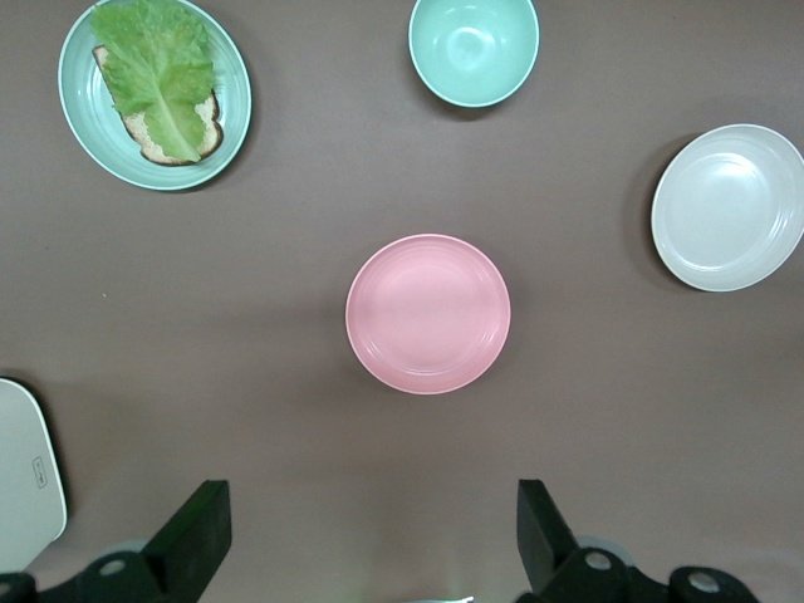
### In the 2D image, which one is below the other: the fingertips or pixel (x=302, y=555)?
pixel (x=302, y=555)

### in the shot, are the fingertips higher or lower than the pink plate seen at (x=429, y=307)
lower

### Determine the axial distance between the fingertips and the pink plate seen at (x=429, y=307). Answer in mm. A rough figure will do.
443mm

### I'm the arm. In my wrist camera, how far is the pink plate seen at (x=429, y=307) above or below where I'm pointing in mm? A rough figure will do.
23mm up

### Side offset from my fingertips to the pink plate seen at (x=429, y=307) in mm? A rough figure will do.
38mm right

